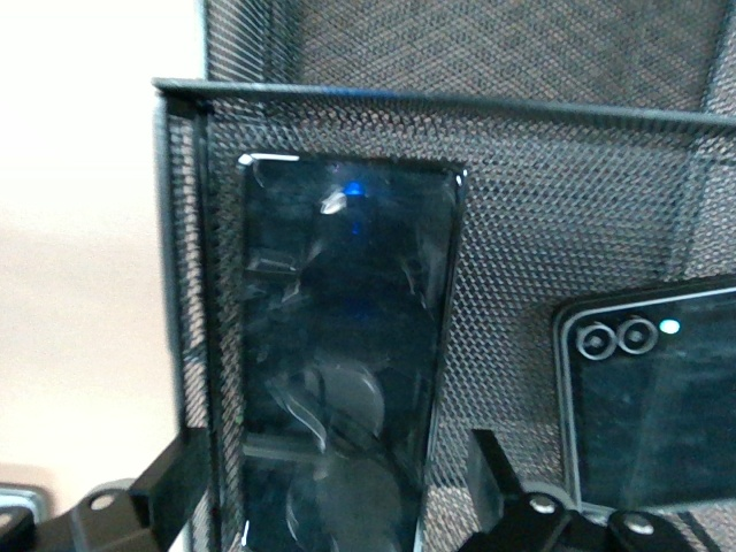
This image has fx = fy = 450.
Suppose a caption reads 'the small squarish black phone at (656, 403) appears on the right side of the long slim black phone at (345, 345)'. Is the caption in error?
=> no
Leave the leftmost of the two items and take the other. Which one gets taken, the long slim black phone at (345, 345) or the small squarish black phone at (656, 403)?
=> the small squarish black phone
